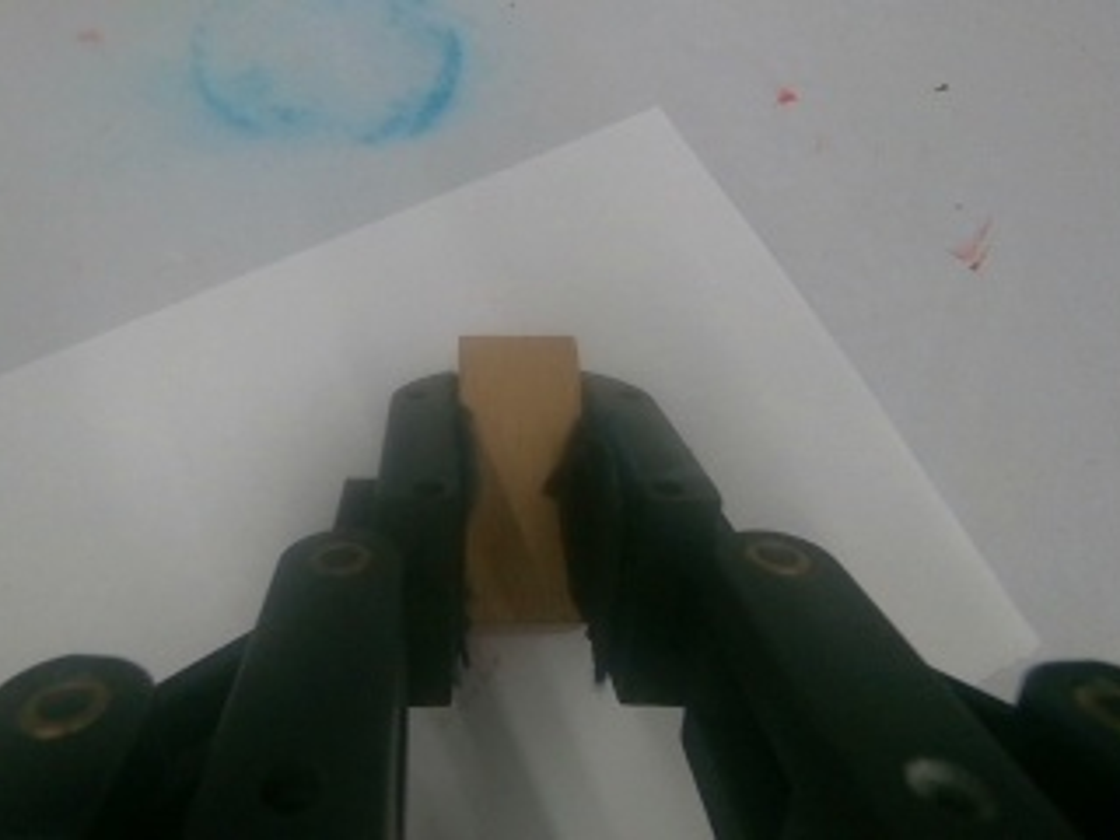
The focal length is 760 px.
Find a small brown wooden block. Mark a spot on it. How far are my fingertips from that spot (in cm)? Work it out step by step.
Where the fingertips would meet: pixel (514, 464), depth ~ 11.2 cm
Small brown wooden block: pixel (519, 372), depth ~ 9.6 cm
Ahead = object depth - fingertip depth = 9.6 - 11.2 = -1.6 cm
Right of the fingertips ~ -0.1 cm
Down from the fingertips ~ -1.2 cm
Straight-line distance = sqrt(ahead**2 + right**2 + down**2) = sqrt((-1.6)**2 + (-0.1)**2 + (-1.2)**2) = 2.0 cm
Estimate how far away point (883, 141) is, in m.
0.139
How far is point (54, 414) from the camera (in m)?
0.112
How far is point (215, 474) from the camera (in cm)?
11.1
